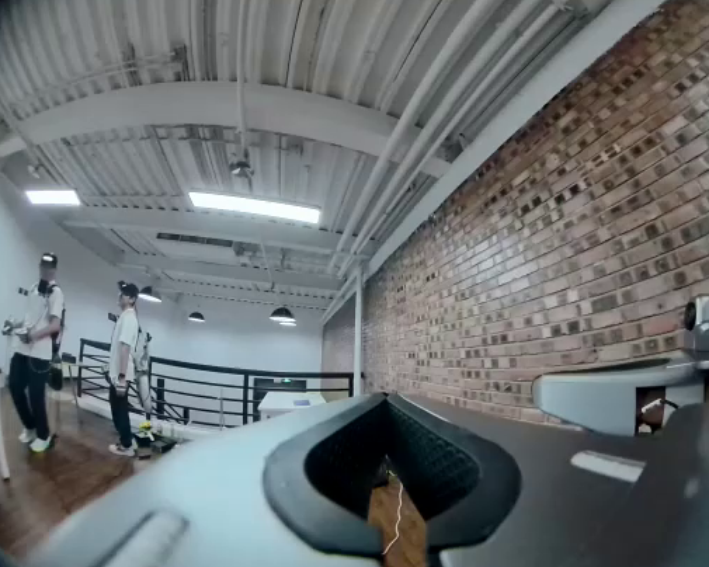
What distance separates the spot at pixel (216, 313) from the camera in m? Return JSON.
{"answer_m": 5.77}
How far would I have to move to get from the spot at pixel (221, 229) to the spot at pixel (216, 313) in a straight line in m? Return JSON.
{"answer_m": 4.04}
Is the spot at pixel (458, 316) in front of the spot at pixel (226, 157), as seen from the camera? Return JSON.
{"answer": true}
